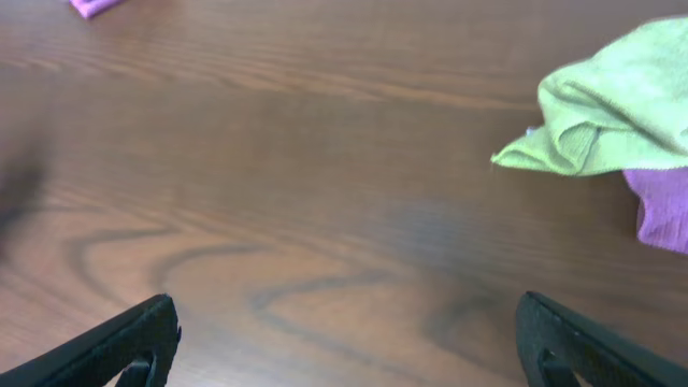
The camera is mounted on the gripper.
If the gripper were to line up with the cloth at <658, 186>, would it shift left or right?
Right.

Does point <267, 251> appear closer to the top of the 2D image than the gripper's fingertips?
Yes.

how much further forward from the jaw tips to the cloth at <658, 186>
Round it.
7 in.

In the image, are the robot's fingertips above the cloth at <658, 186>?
No.

